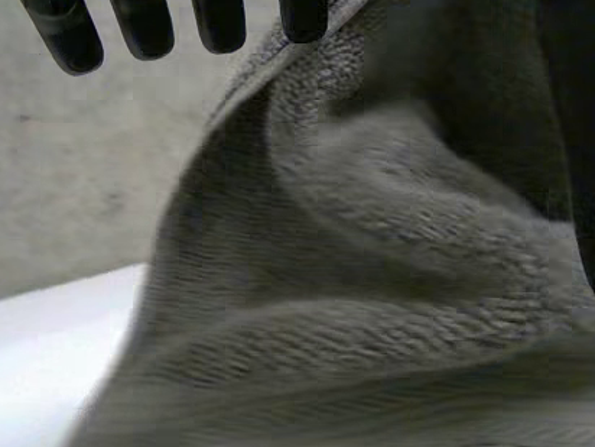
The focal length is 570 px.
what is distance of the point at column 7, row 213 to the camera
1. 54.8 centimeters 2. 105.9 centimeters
1
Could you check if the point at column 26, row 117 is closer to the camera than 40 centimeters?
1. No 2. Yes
1
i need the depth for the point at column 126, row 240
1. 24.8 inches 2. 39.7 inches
1
